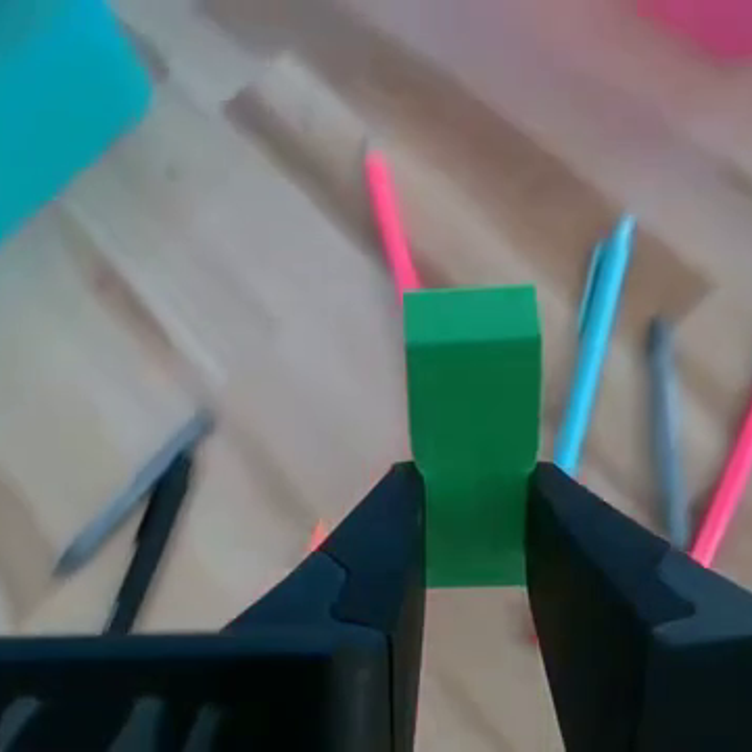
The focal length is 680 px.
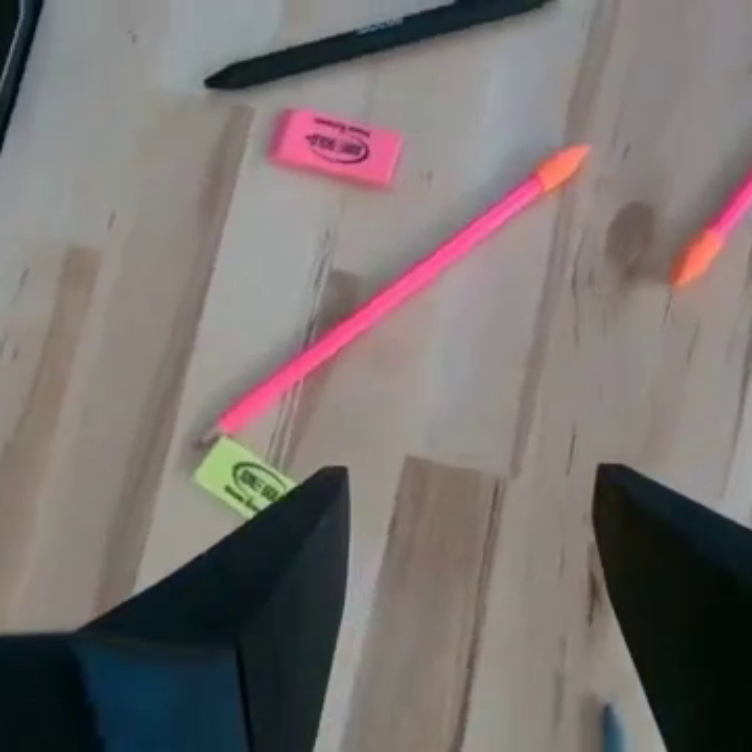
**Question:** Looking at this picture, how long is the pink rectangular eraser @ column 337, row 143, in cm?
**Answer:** 5.1 centimeters

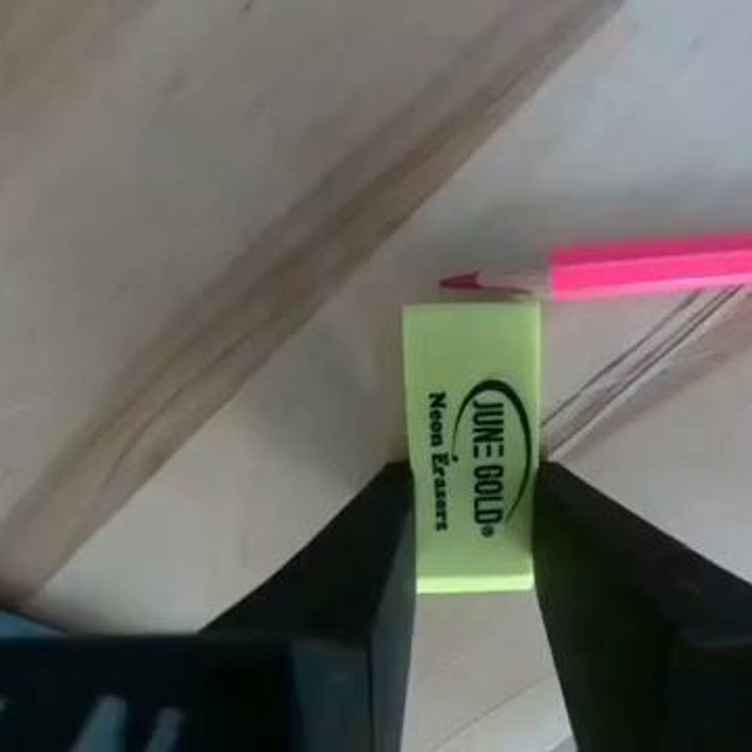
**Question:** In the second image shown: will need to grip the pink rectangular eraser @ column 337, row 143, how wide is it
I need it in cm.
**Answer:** 2.1 centimeters

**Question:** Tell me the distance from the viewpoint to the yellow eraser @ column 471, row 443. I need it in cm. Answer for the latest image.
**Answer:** 9.6 centimeters

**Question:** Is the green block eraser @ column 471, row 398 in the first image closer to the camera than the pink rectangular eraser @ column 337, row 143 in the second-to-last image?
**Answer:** Yes

